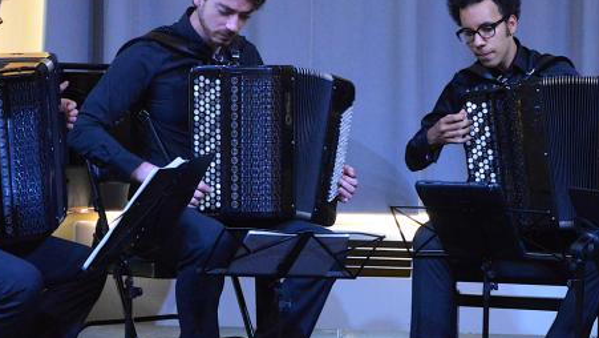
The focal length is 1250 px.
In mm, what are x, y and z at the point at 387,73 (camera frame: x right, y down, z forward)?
(388, -420, 5492)

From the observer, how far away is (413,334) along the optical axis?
13.2ft

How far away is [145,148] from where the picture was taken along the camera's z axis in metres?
4.20

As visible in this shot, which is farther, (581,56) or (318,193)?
(581,56)

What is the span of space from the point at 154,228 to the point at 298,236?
0.39 m

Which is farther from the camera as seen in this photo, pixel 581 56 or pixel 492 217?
pixel 581 56

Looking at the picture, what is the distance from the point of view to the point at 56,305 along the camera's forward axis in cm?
369

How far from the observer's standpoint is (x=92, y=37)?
18.4ft

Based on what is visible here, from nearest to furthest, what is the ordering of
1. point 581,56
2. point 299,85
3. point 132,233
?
1. point 132,233
2. point 299,85
3. point 581,56

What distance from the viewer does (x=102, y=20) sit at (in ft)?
18.2

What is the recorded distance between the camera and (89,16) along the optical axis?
5.54 metres

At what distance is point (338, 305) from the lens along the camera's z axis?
216 inches

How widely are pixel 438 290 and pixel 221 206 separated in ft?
2.43

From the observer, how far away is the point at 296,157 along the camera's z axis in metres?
3.92

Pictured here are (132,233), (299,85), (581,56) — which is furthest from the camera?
(581,56)

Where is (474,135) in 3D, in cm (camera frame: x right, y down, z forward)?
(56, -11, 396)

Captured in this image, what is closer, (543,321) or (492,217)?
(492,217)

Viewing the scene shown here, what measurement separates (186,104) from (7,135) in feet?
2.76

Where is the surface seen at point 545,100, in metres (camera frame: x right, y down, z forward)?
(0.77, -0.21, 3.89)

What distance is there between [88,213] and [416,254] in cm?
228

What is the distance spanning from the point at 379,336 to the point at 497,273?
1.46m

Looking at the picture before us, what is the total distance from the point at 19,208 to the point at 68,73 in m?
1.42

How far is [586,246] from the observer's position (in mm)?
3106
